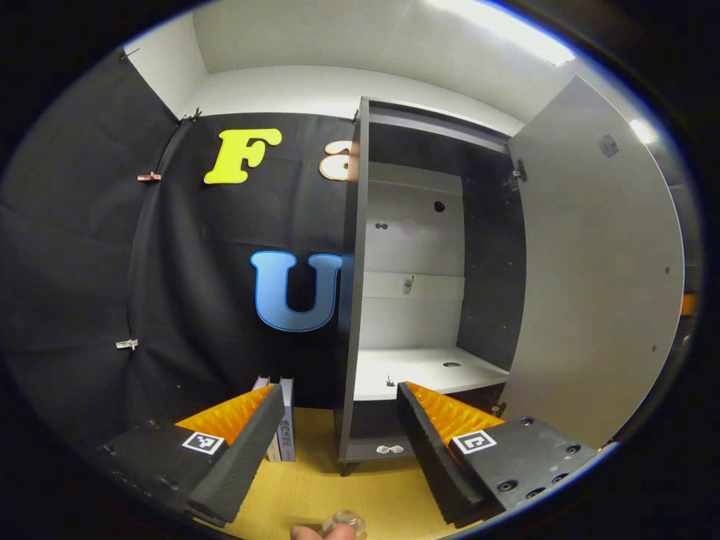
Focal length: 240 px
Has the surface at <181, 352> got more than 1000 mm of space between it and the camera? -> no
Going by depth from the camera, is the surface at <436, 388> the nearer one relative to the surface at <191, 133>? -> yes
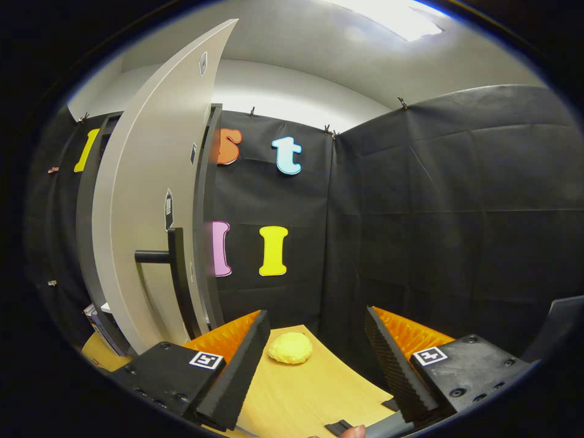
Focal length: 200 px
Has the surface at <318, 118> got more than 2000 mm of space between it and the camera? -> no
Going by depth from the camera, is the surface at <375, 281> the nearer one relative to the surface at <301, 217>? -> yes
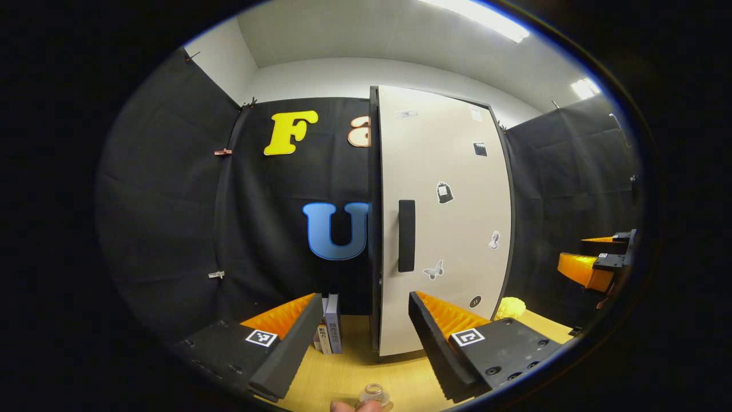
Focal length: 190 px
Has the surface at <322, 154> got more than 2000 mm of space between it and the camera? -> no
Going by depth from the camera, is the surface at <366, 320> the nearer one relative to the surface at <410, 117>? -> no
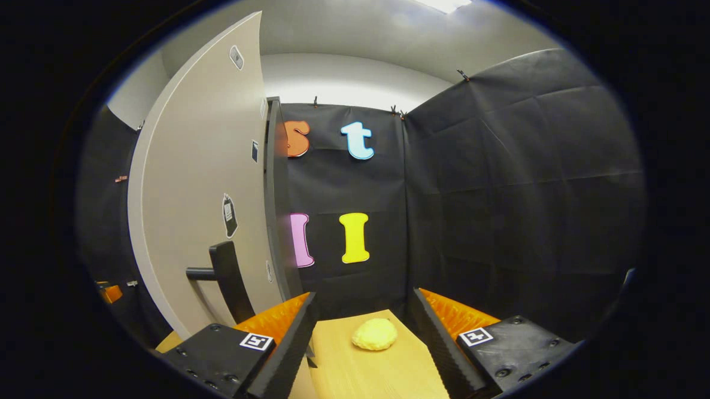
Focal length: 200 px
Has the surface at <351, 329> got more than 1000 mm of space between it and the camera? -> no
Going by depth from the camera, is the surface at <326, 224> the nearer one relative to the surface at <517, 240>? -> no
